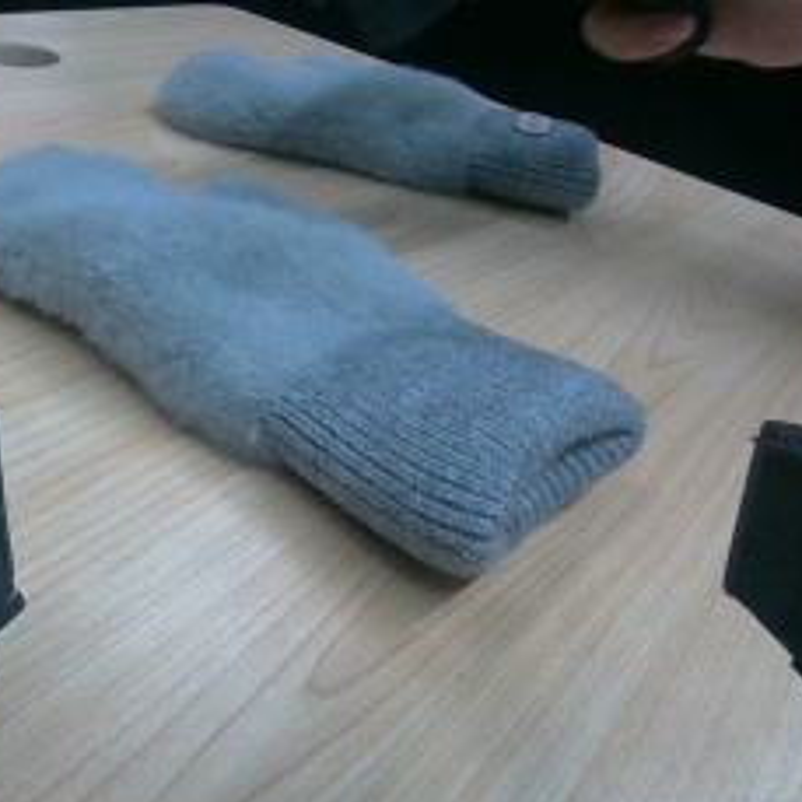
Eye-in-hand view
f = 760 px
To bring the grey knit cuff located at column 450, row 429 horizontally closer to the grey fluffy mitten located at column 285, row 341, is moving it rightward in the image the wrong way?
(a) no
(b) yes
b
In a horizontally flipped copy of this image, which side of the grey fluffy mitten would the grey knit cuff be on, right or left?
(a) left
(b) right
a
